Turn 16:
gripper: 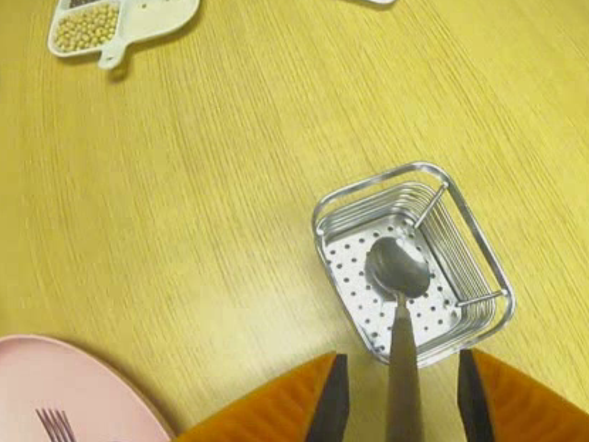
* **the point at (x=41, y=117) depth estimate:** 38.0 cm
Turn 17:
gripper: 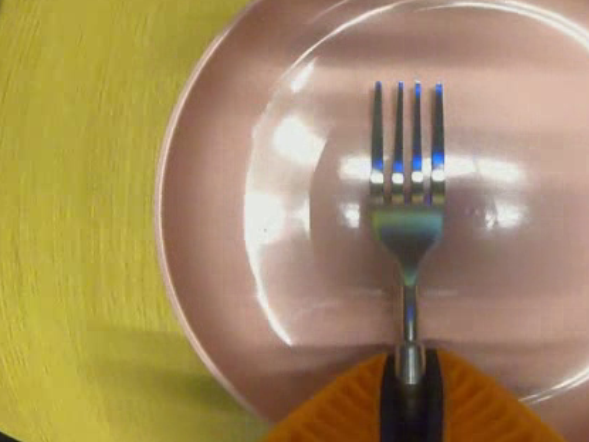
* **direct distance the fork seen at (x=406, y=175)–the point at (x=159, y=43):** 11.1 cm
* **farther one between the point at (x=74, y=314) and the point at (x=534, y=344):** the point at (x=74, y=314)
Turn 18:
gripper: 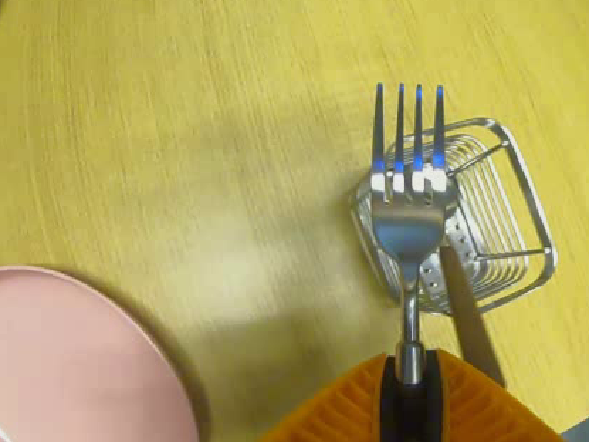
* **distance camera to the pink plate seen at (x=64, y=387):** 27.1 cm
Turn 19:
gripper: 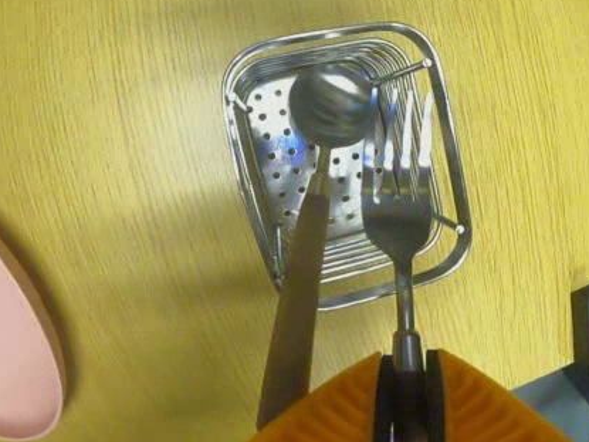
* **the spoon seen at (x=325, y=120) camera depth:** 22.9 cm
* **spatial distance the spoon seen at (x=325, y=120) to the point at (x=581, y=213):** 19.2 cm
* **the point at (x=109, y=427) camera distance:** 28.1 cm
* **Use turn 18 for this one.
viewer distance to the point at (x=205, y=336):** 29.1 cm
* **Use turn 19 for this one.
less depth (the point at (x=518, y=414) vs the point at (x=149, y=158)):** the point at (x=518, y=414)
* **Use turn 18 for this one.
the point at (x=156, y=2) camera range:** 33.6 cm
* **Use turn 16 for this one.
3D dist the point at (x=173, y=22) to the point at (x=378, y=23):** 19.4 cm
